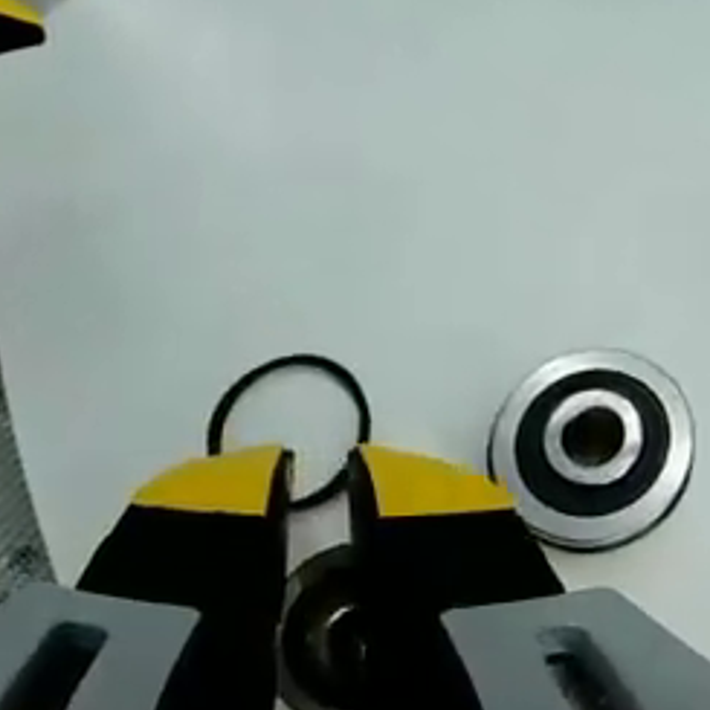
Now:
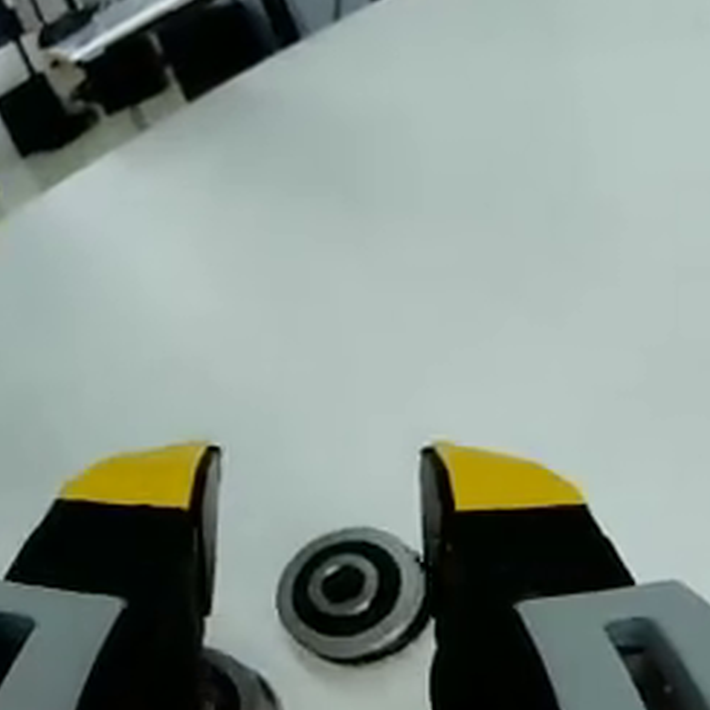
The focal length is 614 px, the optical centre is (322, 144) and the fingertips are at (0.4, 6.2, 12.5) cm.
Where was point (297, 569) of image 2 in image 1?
[521, 418]
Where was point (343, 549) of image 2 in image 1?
[582, 387]
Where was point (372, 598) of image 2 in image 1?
[633, 456]
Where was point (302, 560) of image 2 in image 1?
[529, 408]
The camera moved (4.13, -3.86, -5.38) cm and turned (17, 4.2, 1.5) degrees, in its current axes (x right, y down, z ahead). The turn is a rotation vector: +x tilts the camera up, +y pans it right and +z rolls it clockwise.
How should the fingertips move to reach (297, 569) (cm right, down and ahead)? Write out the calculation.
Match in image 1: (521, 418)
Lens distortion: too large to triangulate
Estimated depth ≈ 14.6 cm
Right of the camera ≈ -0.7 cm
Down from the camera ≈ 12.2 cm
Offset = (right, down, depth) - fingertips = (-0.7, 12.2, 14.6) - (0.4, 6.2, 12.5) = (-1.1, 6.0, 2.1) cm
Between the fingers? no
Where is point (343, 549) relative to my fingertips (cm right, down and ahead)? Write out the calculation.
Match in image 1: (582, 387)
Lens distortion: too large to triangulate
Estimated depth ≈ 14.8 cm
Right of the camera ≈ 0.6 cm
Down from the camera ≈ 11.6 cm
Offset = (right, down, depth) - fingertips = (0.6, 11.6, 14.8) - (0.4, 6.2, 12.5) = (0.2, 5.4, 2.3) cm
Between the fingers? no
